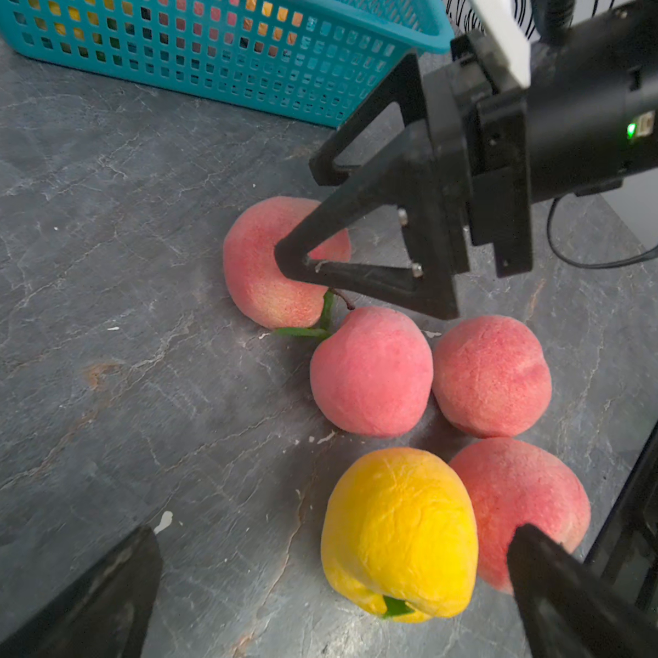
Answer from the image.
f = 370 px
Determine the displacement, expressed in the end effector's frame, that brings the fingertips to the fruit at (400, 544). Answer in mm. right 28mm, then down 54mm, then forward 37mm
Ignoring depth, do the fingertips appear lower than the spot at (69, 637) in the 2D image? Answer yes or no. no
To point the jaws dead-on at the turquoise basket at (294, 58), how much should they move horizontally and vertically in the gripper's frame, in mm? left 30mm, then up 137mm
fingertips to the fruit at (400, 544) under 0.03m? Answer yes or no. no
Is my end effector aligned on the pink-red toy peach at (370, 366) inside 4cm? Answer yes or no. yes
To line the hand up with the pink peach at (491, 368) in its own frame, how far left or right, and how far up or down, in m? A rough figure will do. right 0.10m, then down 0.03m
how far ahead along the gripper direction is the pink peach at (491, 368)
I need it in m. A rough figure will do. 0.13m
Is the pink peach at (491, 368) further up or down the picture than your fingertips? up
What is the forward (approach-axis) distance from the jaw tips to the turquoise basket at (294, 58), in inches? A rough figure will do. 11in
